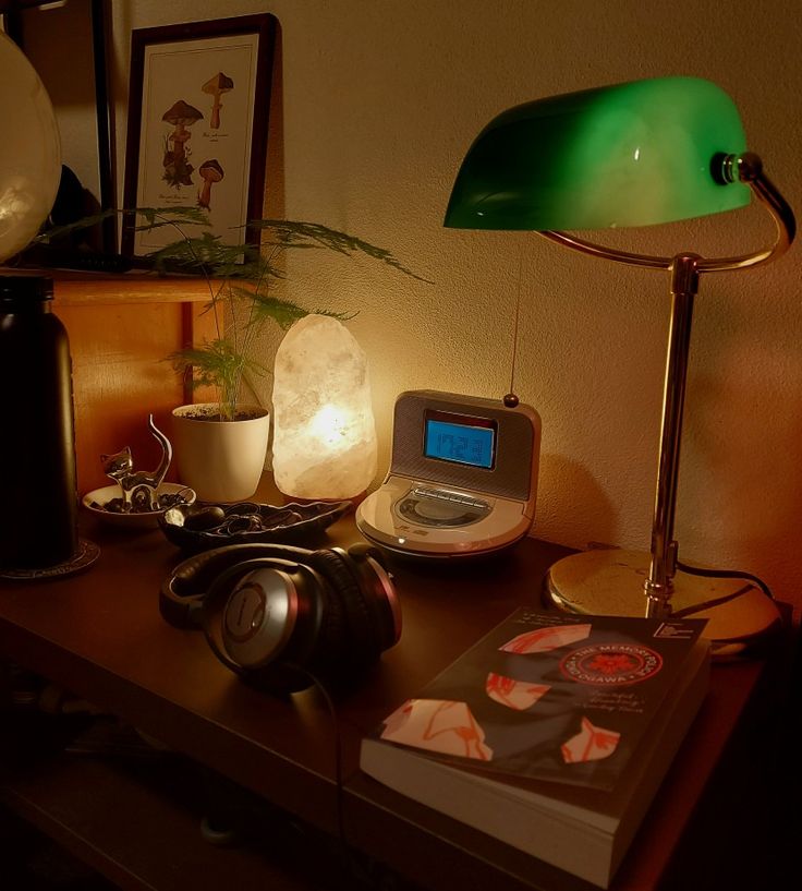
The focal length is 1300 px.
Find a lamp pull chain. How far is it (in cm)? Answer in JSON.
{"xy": [512, 394], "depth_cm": 104.6}
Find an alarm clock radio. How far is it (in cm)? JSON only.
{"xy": [454, 478], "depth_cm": 104.1}
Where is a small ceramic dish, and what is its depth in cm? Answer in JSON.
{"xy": [246, 522], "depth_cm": 101.0}
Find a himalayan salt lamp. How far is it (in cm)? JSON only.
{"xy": [323, 412], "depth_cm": 106.8}
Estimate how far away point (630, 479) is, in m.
1.022
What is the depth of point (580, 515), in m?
1.055
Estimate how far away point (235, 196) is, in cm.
119.6
